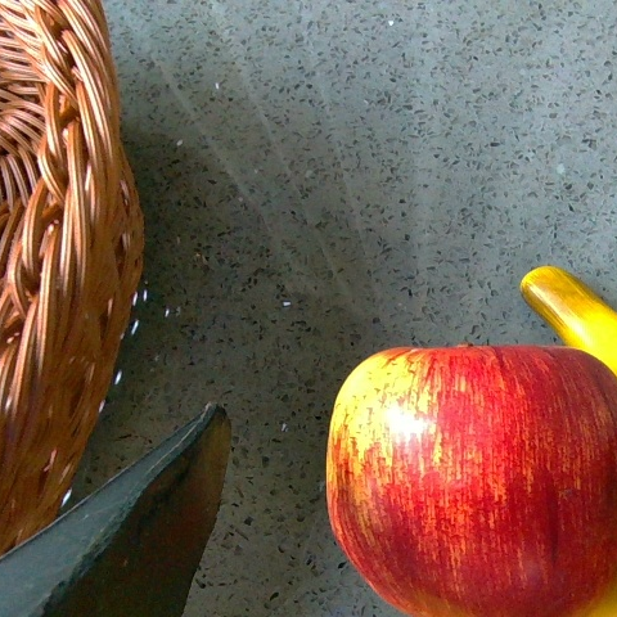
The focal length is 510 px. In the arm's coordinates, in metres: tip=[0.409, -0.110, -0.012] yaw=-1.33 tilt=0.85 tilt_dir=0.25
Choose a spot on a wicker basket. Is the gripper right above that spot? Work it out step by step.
Wicker basket: pixel (59, 234)
Spot straight below the gripper: (431, 423)
Gap right in the picture ≈ -0.081 m
Gap up in the picture ≈ 0.039 m
Picture right, in the arm's axes = (cos(yaw), sin(yaw)) = (cos(-1.33), sin(-1.33)) = (0.238, -0.971)
Picture up, in the arm's axes = (-sin(yaw), cos(yaw)) = (0.971, 0.238)
Move = gap right × picture right + gap up × picture up = -0.081 × (0.238, -0.971) + 0.039 × (0.971, 0.238) = (0.019, 0.088) m
New position = tip + move = (0.409, -0.110) + (0.019, 0.088) = (0.428, -0.022) m
Length of the move = √(0.019² + 0.088²) = 0.090 m
Lined up (within 0.02 m)? 0.090 ≥ 0.02, so no
